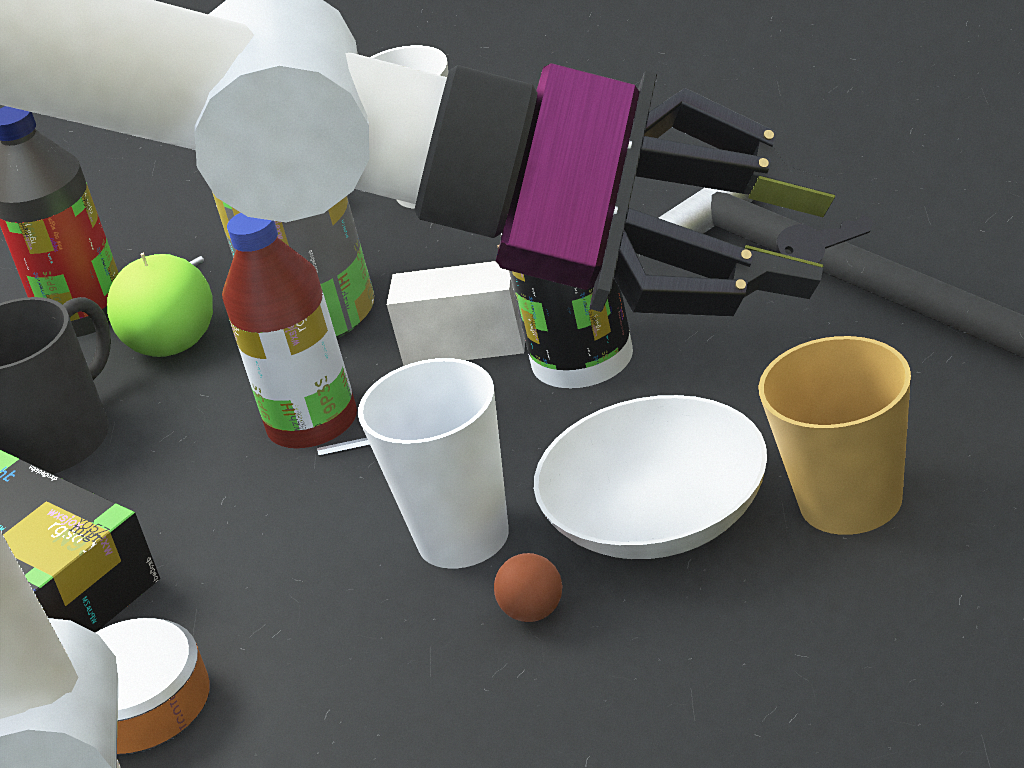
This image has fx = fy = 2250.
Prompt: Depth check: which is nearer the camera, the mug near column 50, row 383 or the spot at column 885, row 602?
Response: the spot at column 885, row 602

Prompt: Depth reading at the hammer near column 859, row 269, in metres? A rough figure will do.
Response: 1.5 metres

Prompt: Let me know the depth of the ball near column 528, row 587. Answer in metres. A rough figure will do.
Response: 1.3 metres

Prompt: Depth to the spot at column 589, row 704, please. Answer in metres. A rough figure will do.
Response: 1.3 metres

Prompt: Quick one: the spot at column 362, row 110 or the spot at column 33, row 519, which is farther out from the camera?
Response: the spot at column 33, row 519

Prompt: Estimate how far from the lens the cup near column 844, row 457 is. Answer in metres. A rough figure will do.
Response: 1.3 metres

